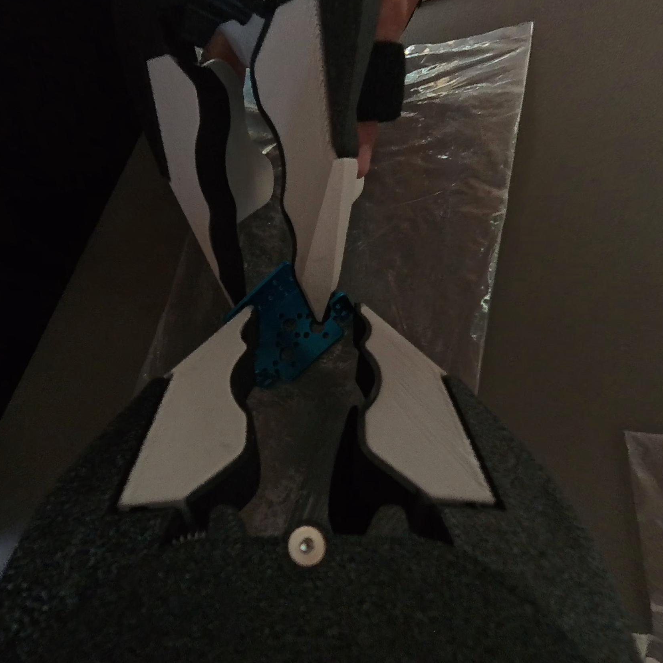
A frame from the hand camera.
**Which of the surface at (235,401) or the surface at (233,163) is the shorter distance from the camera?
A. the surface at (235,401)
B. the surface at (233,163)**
A.

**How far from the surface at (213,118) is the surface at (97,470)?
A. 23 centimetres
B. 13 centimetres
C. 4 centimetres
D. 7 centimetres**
B.

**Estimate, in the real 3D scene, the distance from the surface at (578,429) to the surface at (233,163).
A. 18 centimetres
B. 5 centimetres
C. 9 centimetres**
A.

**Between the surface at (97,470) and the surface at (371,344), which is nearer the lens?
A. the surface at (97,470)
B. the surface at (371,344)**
A.

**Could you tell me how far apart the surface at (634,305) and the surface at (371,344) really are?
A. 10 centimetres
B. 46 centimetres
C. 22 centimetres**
A.

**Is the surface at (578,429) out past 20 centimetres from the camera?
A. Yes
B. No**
B.

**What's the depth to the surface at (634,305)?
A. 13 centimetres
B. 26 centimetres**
A.

